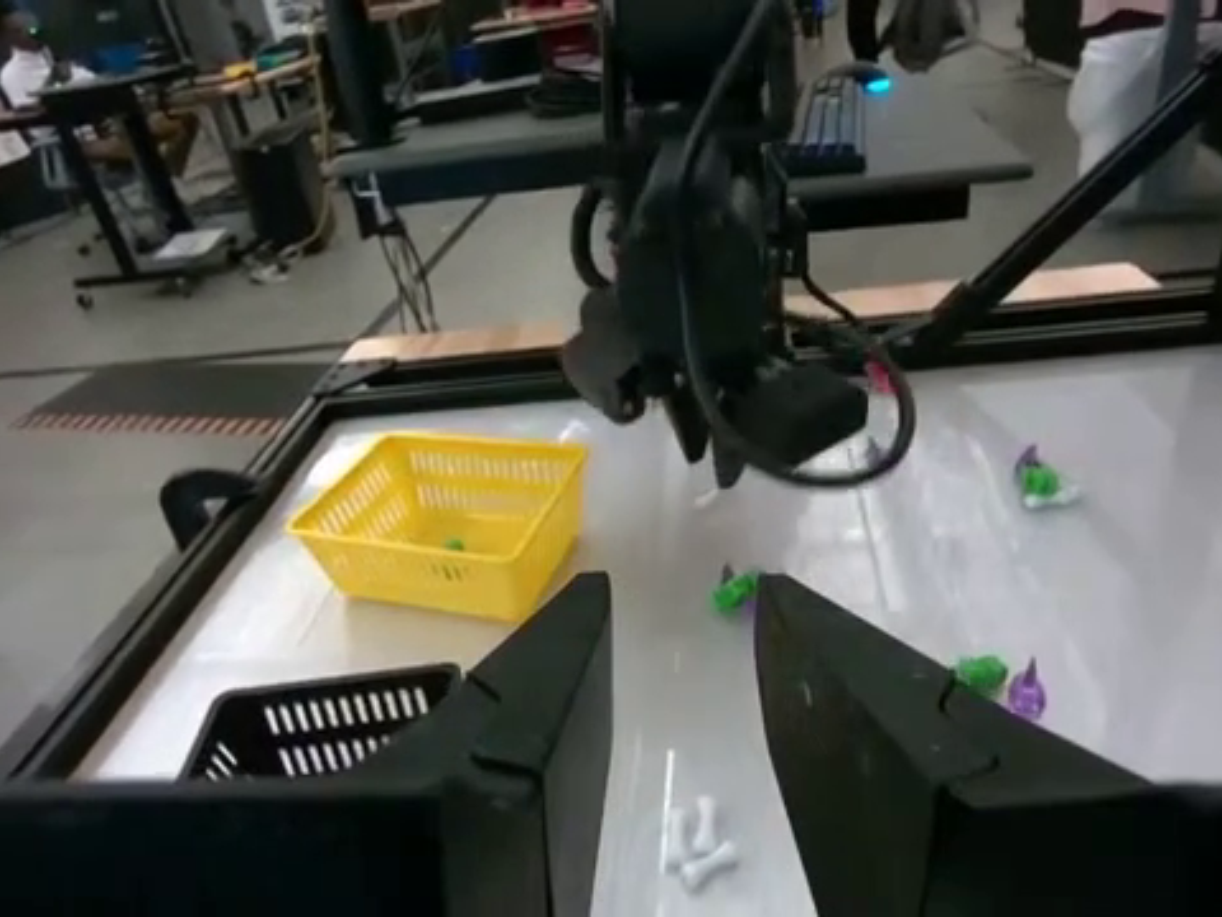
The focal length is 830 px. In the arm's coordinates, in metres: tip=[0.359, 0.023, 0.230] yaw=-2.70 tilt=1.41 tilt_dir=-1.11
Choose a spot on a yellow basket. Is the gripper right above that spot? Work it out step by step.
Yellow basket: pixel (492, 533)
Going straight down, the gripper lands: below the picture
Offset right in the picture ≈ -0.118 m
Offset up in the picture ≈ 0.357 m
Picture right, in the arm's axes = (cos(yaw), sin(yaw)) = (cos(-2.70), sin(-2.70)) = (-0.904, -0.427)
Picture up, in the arm's axes = (-sin(yaw), cos(yaw)) = (0.427, -0.904)
Move = offset right × picture right + offset up × picture up = -0.118 × (-0.904, -0.427) + 0.357 × (0.427, -0.904) = (0.259, -0.272) m
New position = tip + move = (0.359, 0.023) + (0.259, -0.272) = (0.618, -0.249) m
Distance to move = √(0.259² + (-0.272)²) = 0.376 m
Lined up (within 0.02 m)? 0.376 ≥ 0.02, so no
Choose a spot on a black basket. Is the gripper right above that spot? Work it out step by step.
Black basket: pixel (288, 729)
Going straight down, the gripper lands: below the picture
Offset right in the picture ≈ -0.183 m
Offset up in the picture ≈ 0.178 m
Picture right, in the arm's axes = (cos(yaw), sin(yaw)) = (cos(-2.70), sin(-2.70)) = (-0.904, -0.427)
Picture up, in the arm's axes = (-sin(yaw), cos(yaw)) = (0.427, -0.904)
Move = offset right × picture right + offset up × picture up = -0.183 × (-0.904, -0.427) + 0.178 × (0.427, -0.904) = (0.241, -0.083) m
New position = tip + move = (0.359, 0.023) + (0.241, -0.083) = (0.600, -0.060) m
Distance to move = √(0.241² + (-0.083)²) = 0.255 m
Lined up (within 0.02 m)? 0.255 ≥ 0.02, so no
